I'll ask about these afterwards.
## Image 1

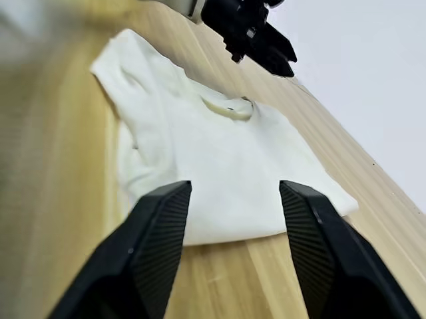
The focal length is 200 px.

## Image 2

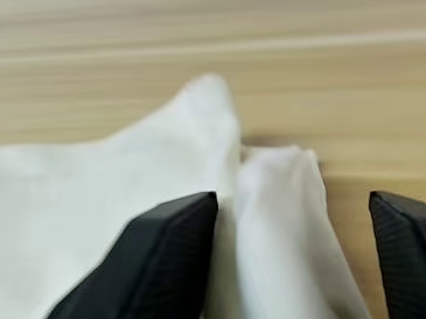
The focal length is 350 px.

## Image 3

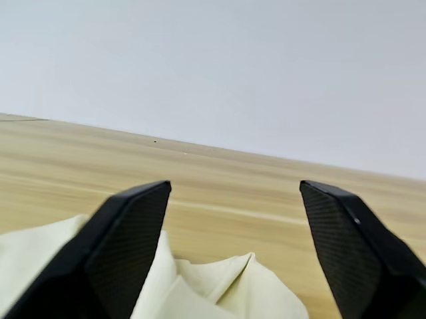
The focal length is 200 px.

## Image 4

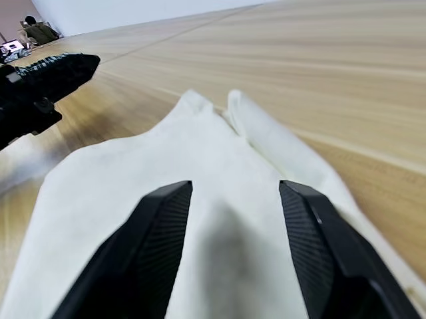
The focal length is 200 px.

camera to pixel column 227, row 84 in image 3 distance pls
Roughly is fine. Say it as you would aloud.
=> Fifty-one centimetres
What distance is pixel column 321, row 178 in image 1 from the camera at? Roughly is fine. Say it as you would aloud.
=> Thirty-two centimetres
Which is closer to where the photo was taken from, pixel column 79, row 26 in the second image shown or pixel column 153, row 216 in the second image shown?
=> Pixel column 153, row 216 in the second image shown
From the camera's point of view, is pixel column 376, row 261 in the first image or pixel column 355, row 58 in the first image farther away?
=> Pixel column 355, row 58 in the first image
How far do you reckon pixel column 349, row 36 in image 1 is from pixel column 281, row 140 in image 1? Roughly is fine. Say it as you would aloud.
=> Sixty-two centimetres
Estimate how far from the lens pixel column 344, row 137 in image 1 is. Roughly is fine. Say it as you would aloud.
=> Sixty-one centimetres
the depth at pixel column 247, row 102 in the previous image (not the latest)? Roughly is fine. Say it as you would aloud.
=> Fifty-two centimetres
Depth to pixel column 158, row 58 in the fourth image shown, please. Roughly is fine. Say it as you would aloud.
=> Forty-two centimetres
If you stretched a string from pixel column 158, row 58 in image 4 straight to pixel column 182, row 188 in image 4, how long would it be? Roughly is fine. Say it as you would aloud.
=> Forty-three centimetres
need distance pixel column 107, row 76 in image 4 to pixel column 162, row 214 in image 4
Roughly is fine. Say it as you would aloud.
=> Forty-six centimetres
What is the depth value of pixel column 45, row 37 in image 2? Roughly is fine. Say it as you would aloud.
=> Thirty centimetres
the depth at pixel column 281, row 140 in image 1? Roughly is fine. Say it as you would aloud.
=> Thirty-four centimetres
